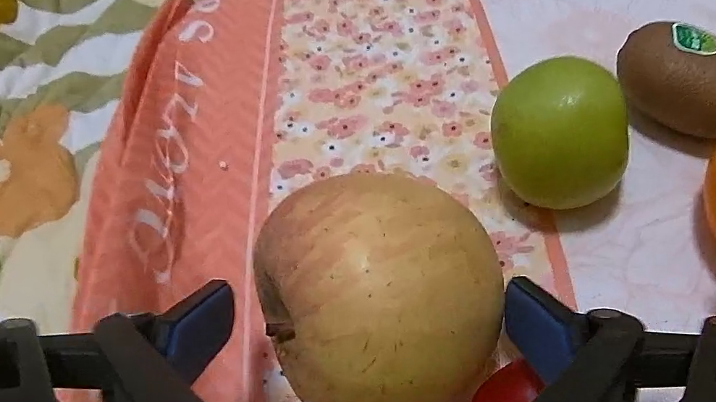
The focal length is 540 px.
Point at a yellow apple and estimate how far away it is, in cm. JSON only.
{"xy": [381, 301], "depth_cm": 11.1}
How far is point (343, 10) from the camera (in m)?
0.291
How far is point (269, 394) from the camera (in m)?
0.170
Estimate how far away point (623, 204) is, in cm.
18.8
